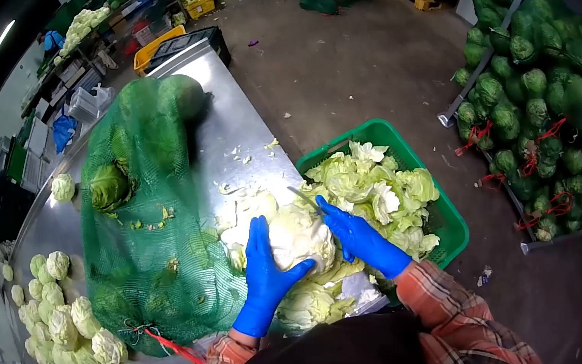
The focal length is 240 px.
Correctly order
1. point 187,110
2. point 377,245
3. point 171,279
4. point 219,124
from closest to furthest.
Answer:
point 377,245 < point 171,279 < point 187,110 < point 219,124

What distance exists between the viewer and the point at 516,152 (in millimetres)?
857

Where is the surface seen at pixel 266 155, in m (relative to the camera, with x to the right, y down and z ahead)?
(-0.063, -0.068, 0.603)

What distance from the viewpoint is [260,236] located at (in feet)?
1.28

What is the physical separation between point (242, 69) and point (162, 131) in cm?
151.6

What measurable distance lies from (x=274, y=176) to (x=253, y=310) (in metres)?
0.33

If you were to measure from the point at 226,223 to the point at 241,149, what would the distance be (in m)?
0.20

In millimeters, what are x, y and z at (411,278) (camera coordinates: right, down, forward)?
(182, 147, 305)

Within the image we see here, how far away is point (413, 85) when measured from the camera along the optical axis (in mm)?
1552

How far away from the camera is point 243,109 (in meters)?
0.67

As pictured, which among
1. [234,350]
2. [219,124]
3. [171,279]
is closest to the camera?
[234,350]

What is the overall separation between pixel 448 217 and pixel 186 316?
0.83m

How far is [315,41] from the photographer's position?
6.050 feet

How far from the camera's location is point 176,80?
55.8 centimetres

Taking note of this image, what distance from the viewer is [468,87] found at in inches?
41.07

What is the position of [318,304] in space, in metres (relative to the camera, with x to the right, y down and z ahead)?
(0.053, 0.252, 0.436)

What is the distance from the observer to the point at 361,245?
346mm

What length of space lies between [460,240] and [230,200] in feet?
2.49

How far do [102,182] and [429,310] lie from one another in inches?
31.57

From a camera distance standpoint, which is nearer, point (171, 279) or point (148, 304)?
point (148, 304)

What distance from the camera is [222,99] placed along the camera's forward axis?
702 mm

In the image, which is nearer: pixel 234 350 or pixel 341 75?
pixel 234 350

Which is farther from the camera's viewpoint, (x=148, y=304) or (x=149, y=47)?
(x=149, y=47)
